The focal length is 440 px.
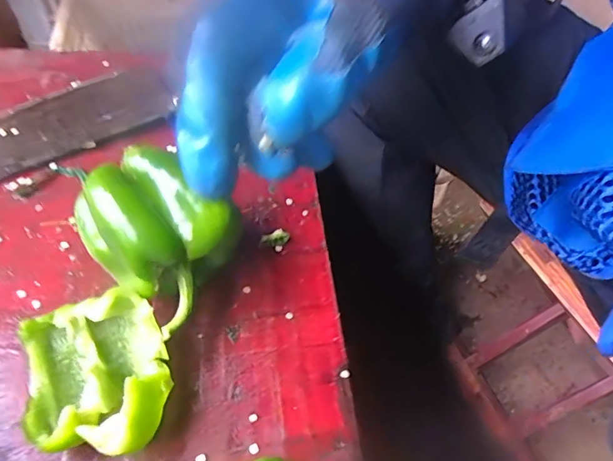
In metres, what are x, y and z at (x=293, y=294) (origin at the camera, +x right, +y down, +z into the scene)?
(-0.009, 0.040, 0.281)

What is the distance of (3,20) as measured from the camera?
0.707 metres

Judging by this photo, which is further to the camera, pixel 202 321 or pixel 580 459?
pixel 580 459

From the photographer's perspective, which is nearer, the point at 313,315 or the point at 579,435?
the point at 313,315

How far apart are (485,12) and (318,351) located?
8.06 inches

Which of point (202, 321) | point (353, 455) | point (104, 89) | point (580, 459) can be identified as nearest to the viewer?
point (353, 455)

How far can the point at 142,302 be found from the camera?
0.234 meters

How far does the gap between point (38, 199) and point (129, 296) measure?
0.448 feet

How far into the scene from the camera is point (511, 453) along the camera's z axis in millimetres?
557

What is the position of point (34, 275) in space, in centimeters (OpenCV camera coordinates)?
(-17.0, 2.8, 27.7)

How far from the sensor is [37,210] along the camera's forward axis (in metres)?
0.307

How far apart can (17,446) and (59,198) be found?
165 mm

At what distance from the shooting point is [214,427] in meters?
0.230

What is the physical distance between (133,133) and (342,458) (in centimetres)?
28.0

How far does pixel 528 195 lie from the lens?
1.036 ft

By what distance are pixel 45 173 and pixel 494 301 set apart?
0.636m

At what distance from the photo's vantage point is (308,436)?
0.756 feet

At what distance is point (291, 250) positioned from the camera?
0.997 ft

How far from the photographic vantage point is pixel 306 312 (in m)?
0.274

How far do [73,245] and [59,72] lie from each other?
19.3 centimetres

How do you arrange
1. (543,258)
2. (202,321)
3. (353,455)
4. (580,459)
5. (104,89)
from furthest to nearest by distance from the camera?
(580,459) → (543,258) → (104,89) → (202,321) → (353,455)

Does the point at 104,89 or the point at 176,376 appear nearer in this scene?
the point at 176,376

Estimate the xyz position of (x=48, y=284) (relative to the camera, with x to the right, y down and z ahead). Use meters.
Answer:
(-0.160, 0.034, 0.276)
